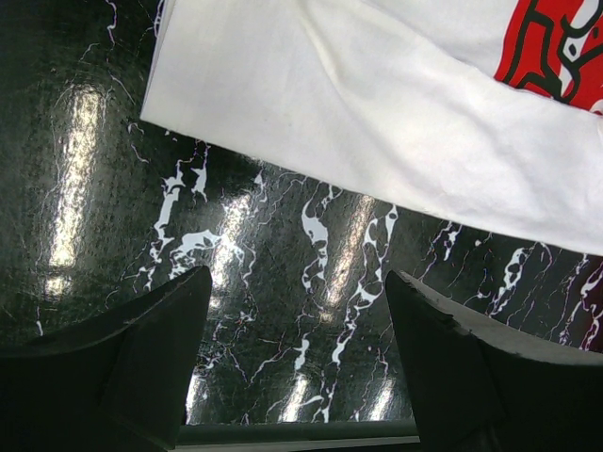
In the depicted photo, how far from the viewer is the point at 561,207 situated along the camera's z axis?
33.3cm

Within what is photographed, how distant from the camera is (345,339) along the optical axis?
307 mm

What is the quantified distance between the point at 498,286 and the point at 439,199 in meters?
0.13

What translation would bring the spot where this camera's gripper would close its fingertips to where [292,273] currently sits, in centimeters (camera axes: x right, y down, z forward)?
(-0.6, 1.3, 11.9)

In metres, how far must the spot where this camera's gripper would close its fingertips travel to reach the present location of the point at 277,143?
0.10

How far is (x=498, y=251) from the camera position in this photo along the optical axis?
1.099 ft

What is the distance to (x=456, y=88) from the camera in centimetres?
26.0

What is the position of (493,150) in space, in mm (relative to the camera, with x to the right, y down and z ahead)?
(150, -62, 287)

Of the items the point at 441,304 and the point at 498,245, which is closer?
the point at 441,304

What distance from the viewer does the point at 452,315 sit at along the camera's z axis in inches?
3.70

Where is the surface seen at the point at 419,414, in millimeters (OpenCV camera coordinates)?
(35, 56, 110)

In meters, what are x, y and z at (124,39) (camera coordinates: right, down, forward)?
(-0.092, -0.098, 0.188)

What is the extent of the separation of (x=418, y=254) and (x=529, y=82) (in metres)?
0.16

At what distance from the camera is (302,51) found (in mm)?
217

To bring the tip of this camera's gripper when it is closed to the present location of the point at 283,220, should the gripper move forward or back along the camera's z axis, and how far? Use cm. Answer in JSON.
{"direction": "forward", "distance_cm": 10.2}

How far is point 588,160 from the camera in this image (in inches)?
12.93

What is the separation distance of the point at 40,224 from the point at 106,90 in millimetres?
83

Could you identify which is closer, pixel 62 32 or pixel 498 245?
pixel 62 32

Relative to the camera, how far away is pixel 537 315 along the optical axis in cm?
38.9

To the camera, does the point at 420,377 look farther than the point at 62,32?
No

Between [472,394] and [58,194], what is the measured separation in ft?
0.71

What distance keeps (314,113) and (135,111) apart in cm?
10.3

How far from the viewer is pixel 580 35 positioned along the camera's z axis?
28.3cm

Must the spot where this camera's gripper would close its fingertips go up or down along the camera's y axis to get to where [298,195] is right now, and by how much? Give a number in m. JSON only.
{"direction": "up", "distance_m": 0.042}

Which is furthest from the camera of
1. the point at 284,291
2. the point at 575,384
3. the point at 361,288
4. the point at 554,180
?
the point at 554,180

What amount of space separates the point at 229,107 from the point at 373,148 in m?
0.10

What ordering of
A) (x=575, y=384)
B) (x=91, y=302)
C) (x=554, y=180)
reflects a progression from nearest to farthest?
(x=575, y=384) < (x=91, y=302) < (x=554, y=180)
